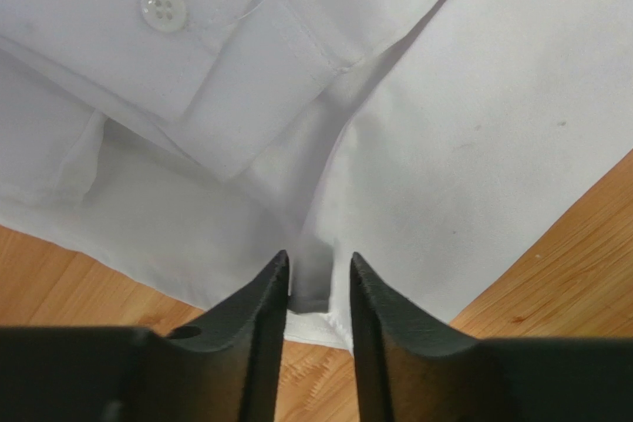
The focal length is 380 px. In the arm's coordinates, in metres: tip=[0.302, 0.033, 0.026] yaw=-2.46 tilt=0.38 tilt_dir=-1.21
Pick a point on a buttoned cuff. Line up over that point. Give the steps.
Buttoned cuff: at (231, 70)
Where the gripper would land: (314, 236)
Gap right in the image ≈ -0.027 m
Gap up in the image ≈ 0.071 m
Image right, in the arm's axes = (cos(yaw), sin(yaw)) = (cos(-2.46), sin(-2.46)) = (-0.777, -0.630)
Image up, in the arm's axes = (-sin(yaw), cos(yaw)) = (0.630, -0.777)
Move = gap right * image right + gap up * image up = -0.027 * (-0.777, -0.630) + 0.071 * (0.630, -0.777) = (0.066, -0.038) m
Target = tip + move = (0.302, 0.033) + (0.066, -0.038) = (0.368, -0.005) m
Distance to move = sqrt(0.066^2 + (-0.038)^2) = 0.076 m
Lined up before the move (within 0.02 m)? 0.076 >= 0.02, so no
